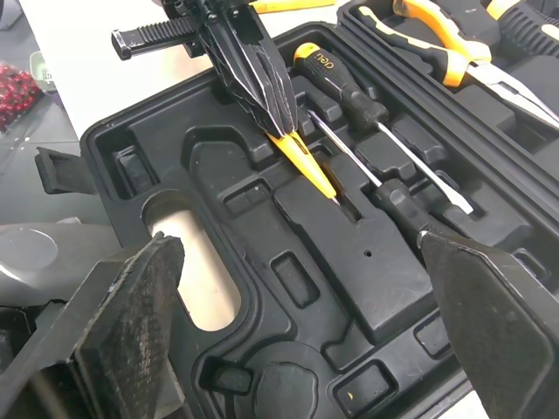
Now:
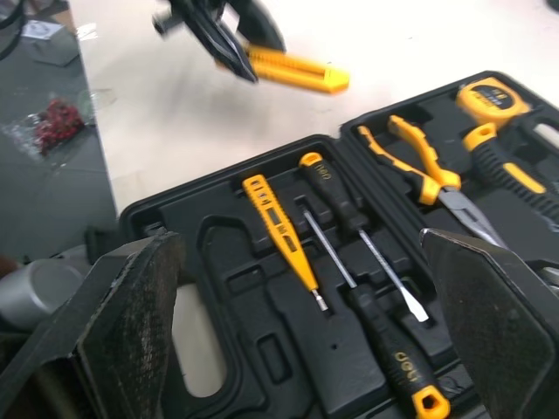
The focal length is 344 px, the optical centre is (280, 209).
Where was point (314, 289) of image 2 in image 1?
[332, 196]
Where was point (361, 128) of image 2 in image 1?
[362, 9]
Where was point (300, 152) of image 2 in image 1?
[292, 45]
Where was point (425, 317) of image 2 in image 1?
[471, 209]
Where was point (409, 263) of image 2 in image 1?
[442, 151]
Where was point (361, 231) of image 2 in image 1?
[379, 123]
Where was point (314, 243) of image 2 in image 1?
[325, 146]
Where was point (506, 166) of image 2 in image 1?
[544, 28]
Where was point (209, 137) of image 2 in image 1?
[179, 47]
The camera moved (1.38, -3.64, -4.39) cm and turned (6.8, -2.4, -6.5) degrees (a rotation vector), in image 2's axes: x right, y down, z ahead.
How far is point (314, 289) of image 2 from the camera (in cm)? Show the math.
Same point in image 1: (332, 196)
Lens distortion: small
With the camera's turn undone = (332, 196) rotated by (-6.8, 2.4, 6.5) degrees = (346, 244)
Shift in y = 244 - 289 = -45 px
Pixels from centre = 244 - 209 = 35 px
Depth = (focal length * move down - pixels from centre * move ahead) / shift = (344 * (-3.64) - 35 * (-4.39)) / (-45) = (-1252.16 - (-153.65)) / (-45) = -1098.51 / (-45) = 24.4 cm
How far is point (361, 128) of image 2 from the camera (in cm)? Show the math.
Same point in image 1: (362, 9)
Lens distortion: small
With the camera's turn undone = (362, 9) rotated by (-6.8, 2.4, 6.5) degrees = (391, 69)
Shift in y = 69 - 128 = -59 px
Pixels from centre = 69 - 209 = -140 px
Depth = (focal length * move down - pixels from centre * move ahead) / shift = (344 * (-3.64) - (-140) * (-4.39)) / (-59) = (-1252.16 - 614.6) / (-59) = -1866.76 / (-59) = 31.6 cm
